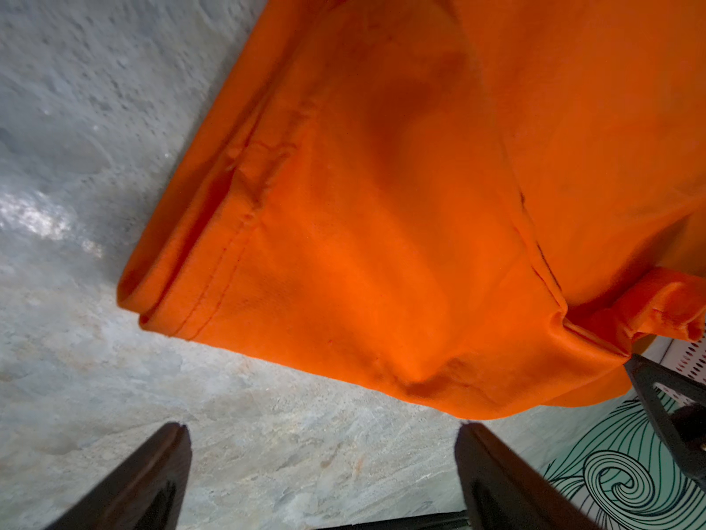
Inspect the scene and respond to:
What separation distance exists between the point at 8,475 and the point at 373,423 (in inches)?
7.80

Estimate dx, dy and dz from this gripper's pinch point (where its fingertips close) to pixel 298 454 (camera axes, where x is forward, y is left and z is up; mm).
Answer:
(105, 28, -70)

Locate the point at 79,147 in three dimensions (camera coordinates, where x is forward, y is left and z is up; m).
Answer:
(0.073, 0.074, 0.030)

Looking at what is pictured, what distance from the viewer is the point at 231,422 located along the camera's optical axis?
0.153m

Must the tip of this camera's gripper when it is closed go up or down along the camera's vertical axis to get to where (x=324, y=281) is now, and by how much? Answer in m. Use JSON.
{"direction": "up", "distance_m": 0.045}

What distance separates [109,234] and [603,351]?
32.3cm

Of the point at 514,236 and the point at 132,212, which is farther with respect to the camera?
the point at 514,236

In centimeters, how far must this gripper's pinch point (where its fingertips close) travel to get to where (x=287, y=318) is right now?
4.8

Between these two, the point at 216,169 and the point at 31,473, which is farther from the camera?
the point at 31,473

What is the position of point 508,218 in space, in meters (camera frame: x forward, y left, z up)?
(0.160, -0.078, 0.022)

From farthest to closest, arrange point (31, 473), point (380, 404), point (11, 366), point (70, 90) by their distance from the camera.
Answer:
point (380, 404), point (31, 473), point (11, 366), point (70, 90)

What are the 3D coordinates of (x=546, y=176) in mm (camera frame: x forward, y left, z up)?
(169, -101, 44)

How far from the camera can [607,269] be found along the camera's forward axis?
25.3 centimetres

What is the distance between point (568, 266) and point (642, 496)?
2.339 feet

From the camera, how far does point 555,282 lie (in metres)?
0.221

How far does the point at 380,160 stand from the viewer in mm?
114

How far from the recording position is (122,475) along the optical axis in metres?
0.065

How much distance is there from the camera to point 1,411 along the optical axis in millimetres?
95

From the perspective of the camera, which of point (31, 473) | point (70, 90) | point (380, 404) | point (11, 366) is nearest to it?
point (70, 90)

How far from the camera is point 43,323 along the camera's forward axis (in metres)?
0.088

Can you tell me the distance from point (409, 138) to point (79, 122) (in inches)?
3.97

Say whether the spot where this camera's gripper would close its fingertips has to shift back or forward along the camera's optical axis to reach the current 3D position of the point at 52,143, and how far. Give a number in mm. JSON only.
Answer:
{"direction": "back", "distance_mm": 24}

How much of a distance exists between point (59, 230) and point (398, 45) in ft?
0.379

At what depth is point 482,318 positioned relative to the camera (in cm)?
20.5

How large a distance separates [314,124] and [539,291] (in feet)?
0.636

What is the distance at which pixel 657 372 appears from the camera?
0.316 m
